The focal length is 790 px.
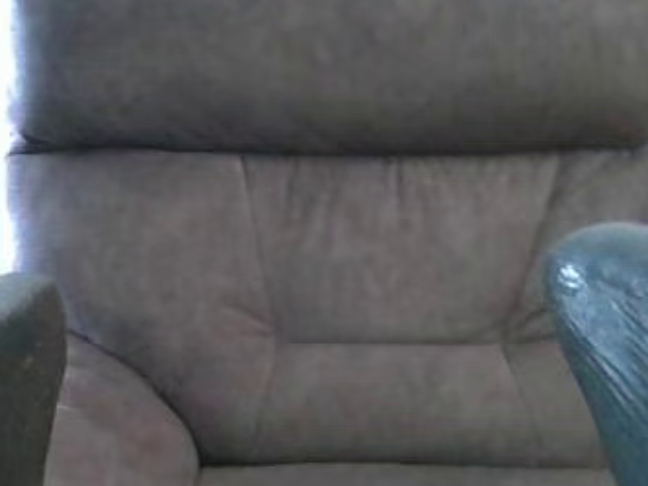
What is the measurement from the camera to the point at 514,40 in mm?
765

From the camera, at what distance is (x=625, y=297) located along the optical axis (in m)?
0.086

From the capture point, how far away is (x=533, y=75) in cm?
77.3

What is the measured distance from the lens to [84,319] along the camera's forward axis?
757 mm

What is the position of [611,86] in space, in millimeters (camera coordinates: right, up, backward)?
(264, 144, -788)

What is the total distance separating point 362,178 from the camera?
2.577ft

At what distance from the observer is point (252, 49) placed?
0.754m

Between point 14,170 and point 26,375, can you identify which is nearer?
point 26,375

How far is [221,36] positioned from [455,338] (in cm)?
36.5

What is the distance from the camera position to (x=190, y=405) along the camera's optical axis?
29.57 inches

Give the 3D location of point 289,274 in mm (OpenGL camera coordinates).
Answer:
(-35, -30, -762)

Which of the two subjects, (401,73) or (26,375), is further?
(401,73)

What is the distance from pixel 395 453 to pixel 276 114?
1.141 feet

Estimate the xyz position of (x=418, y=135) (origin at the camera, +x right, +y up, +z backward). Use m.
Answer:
(0.088, 0.102, -0.784)

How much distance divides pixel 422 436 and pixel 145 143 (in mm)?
398

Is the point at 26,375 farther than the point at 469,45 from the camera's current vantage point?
No

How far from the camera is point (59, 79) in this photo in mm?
769

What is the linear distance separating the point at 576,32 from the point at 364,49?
194mm

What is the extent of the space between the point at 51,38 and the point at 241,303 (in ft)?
1.068

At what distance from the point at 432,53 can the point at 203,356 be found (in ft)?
1.166

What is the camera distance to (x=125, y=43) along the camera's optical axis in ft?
2.486
